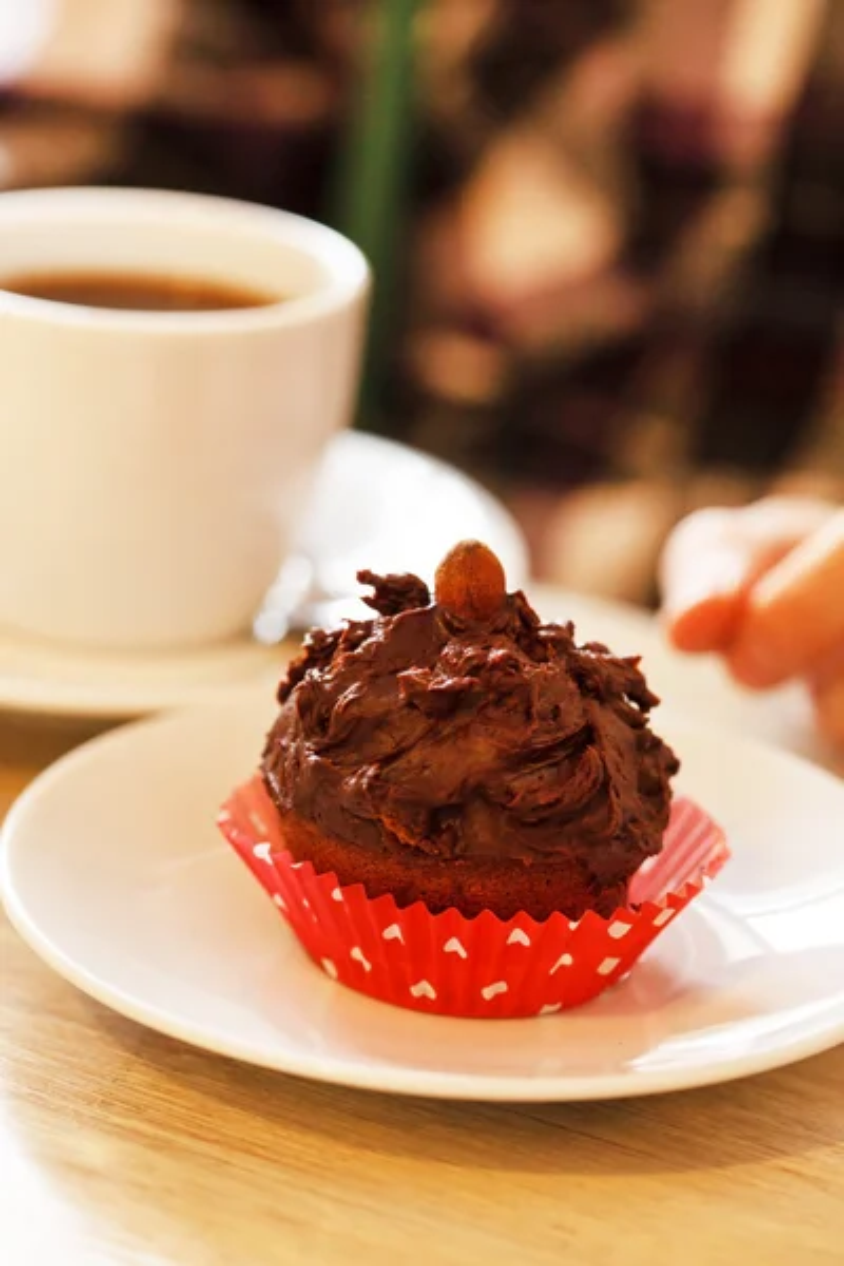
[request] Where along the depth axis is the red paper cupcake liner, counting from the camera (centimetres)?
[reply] 39.6 cm.
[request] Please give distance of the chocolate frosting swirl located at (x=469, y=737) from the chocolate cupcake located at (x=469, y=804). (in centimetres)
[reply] 1.0 cm.
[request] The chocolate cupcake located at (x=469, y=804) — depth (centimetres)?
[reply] 39.5 cm.
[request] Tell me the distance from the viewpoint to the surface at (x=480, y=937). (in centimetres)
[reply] 39.7 cm.
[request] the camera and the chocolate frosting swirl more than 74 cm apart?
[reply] Nope.
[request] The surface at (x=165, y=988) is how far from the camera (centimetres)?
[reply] 38.8 cm.
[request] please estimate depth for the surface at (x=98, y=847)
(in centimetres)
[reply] 42.4 cm.
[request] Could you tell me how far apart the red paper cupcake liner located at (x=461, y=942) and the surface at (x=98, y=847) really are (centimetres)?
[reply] 6.3 cm.
